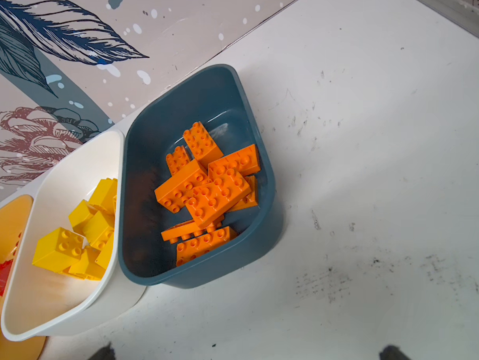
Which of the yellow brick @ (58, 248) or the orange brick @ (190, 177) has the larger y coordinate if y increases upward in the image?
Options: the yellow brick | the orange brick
the orange brick
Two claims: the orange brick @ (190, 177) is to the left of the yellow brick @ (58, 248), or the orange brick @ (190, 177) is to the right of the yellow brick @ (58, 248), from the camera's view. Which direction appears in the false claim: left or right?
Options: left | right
left
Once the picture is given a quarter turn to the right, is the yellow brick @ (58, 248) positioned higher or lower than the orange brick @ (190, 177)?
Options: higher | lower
higher
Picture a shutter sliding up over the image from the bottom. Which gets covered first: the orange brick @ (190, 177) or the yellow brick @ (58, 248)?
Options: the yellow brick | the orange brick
the yellow brick
